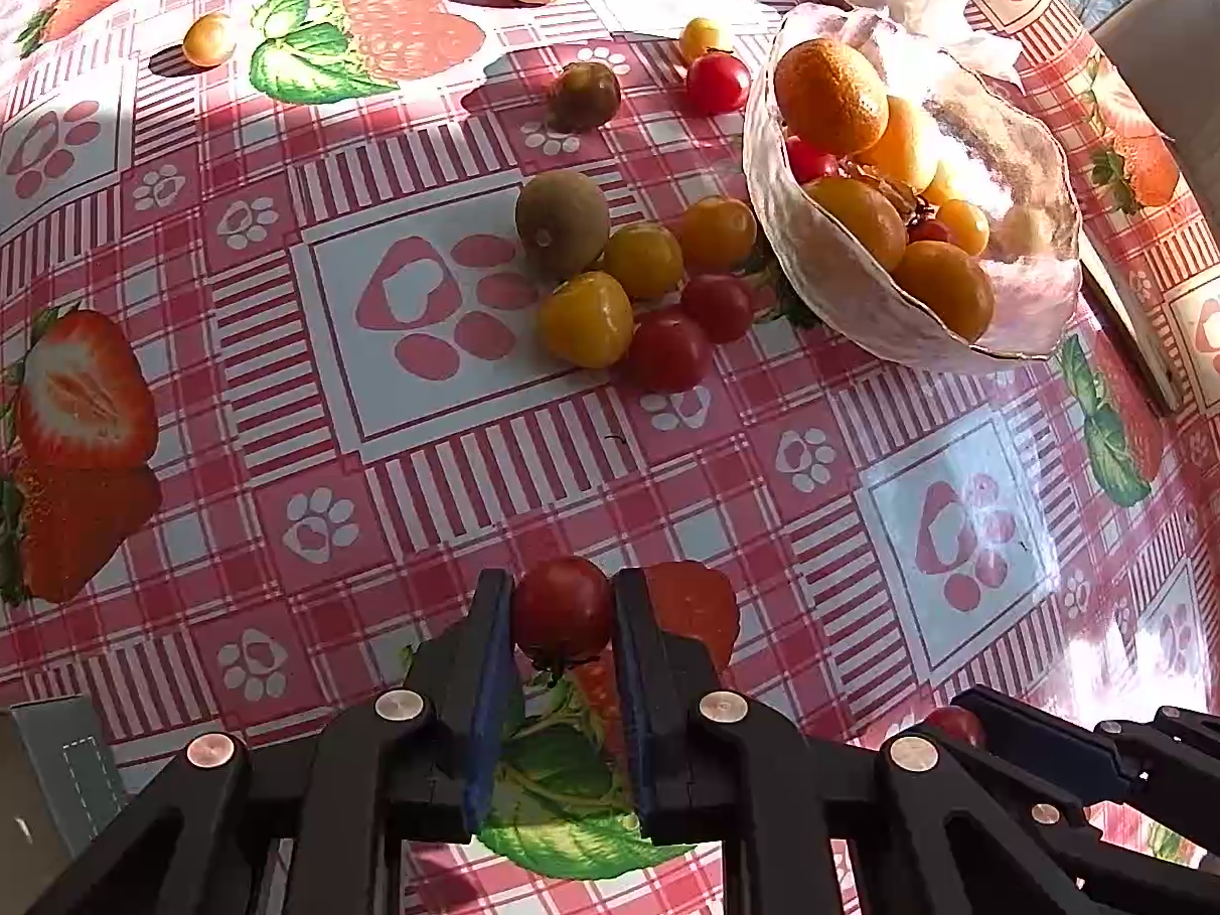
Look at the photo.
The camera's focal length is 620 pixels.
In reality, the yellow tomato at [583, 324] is 0.023 m wide.
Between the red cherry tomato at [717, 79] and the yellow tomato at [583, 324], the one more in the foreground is the yellow tomato.
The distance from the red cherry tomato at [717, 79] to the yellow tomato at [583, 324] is 0.111 m.
